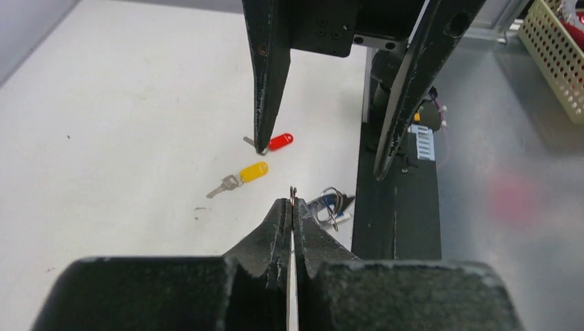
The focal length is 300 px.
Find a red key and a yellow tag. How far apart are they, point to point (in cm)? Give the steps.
Red key: pixel (284, 139), depth ~ 48.7 cm
Yellow tag: pixel (256, 170), depth ~ 45.9 cm
Offset in the image plane ~ 6.6 cm
Depth offset = 48.7 - 45.9 = 2.8 cm
Total distance = sqrt(offset in the image plane**2 + depth offset**2) = sqrt(6.6**2 + 2.8**2) = 7.2 cm
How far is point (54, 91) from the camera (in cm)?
54.7
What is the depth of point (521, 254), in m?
0.414
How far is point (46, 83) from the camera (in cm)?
55.6
